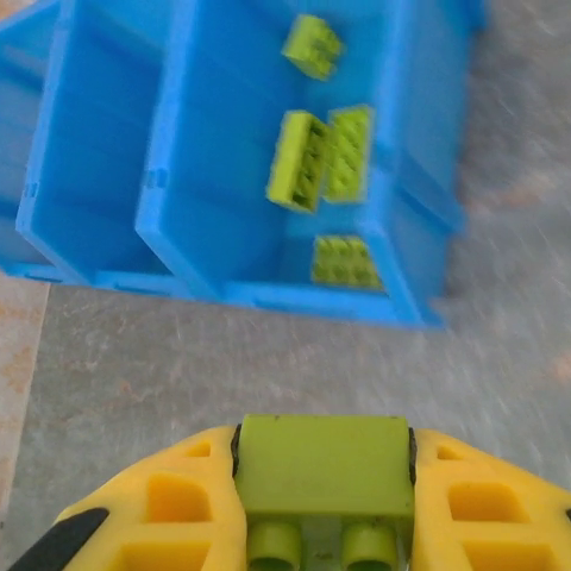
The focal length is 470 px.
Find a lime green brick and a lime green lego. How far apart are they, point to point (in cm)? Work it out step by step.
Lime green brick: pixel (351, 124), depth: about 32.4 cm
Lime green lego: pixel (314, 48), depth: about 33.1 cm
Gap across the image: about 6.3 cm
Depth gap = 33.1 - 32.4 = 0.7 cm
Straight-line distance = sqrt(gap across the image^2 + depth gap^2) = sqrt(6.3^2 + 0.7^2) = 6.3 cm
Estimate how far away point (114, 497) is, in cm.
6.5
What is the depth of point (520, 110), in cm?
27.7
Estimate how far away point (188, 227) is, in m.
0.28
